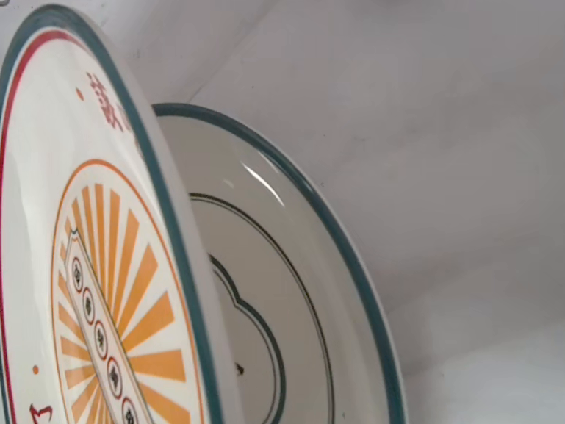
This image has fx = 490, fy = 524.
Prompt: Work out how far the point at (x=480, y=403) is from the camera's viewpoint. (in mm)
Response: 145 mm from the camera.

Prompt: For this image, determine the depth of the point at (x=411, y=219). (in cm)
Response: It's 15.3 cm away.

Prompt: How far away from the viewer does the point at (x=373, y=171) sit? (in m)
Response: It's 0.159 m away.

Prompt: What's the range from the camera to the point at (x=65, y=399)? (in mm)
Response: Approximately 199 mm.

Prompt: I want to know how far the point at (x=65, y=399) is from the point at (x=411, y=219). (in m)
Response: approx 0.156 m

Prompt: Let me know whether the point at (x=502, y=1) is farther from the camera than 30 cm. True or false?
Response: false

